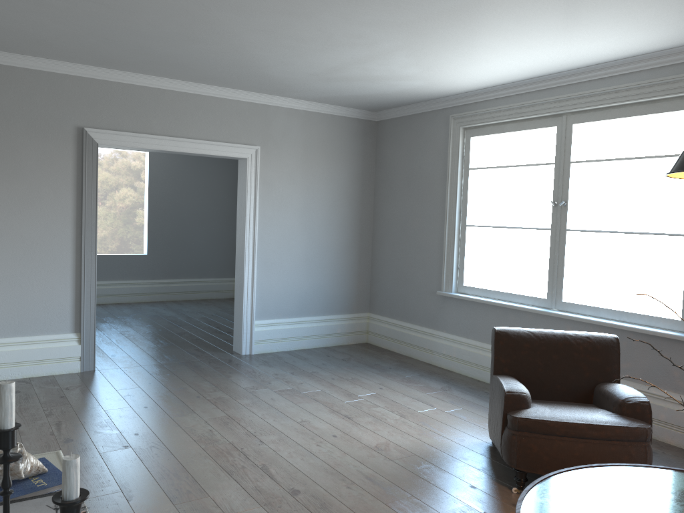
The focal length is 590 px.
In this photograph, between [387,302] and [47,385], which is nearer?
[47,385]

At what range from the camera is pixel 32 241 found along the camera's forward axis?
5.12 m

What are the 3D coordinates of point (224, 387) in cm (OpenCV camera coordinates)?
(-101, 116, 507)

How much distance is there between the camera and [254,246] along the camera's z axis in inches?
246

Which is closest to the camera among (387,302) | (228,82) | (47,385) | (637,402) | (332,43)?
(637,402)

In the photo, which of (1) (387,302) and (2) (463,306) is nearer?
(2) (463,306)

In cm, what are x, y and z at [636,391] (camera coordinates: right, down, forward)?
(171, 81, 344)

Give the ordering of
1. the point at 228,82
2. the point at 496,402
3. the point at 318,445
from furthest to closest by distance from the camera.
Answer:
the point at 228,82, the point at 318,445, the point at 496,402

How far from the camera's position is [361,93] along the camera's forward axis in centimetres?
595

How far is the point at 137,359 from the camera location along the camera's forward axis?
593 cm

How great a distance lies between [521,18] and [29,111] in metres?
4.02

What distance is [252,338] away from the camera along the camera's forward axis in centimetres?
630

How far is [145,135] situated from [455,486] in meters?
4.10

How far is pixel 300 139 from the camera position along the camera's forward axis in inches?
256

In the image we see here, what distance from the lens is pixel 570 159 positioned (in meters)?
4.88

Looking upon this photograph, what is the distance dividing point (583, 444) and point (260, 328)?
388 centimetres

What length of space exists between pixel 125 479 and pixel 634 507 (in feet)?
8.36

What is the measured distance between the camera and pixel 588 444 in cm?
314

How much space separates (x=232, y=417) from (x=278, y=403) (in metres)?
0.46

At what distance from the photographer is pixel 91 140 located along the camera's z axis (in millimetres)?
5305

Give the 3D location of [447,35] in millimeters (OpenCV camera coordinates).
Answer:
(710, -1460, 3974)

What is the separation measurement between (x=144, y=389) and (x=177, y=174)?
18.3ft

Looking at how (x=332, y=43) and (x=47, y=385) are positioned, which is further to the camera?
(x=47, y=385)
